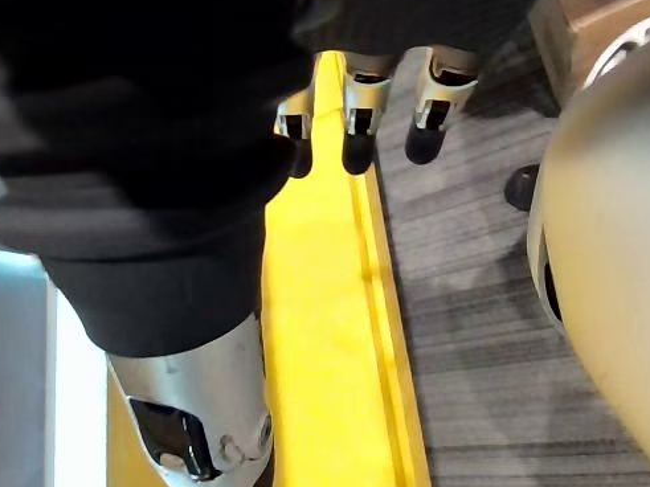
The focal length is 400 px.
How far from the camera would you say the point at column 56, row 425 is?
83.2 centimetres.
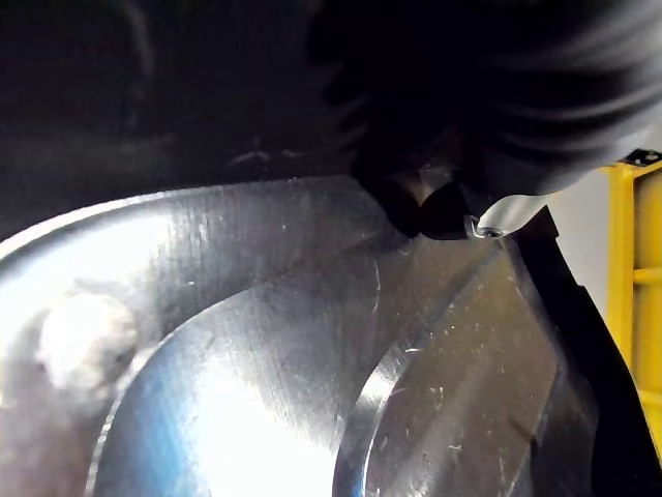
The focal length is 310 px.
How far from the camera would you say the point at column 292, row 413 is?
7.7 centimetres.
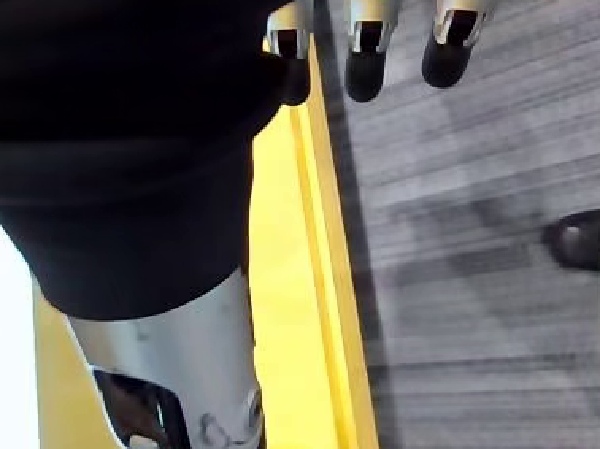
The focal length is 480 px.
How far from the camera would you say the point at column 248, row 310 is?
8.6 centimetres.
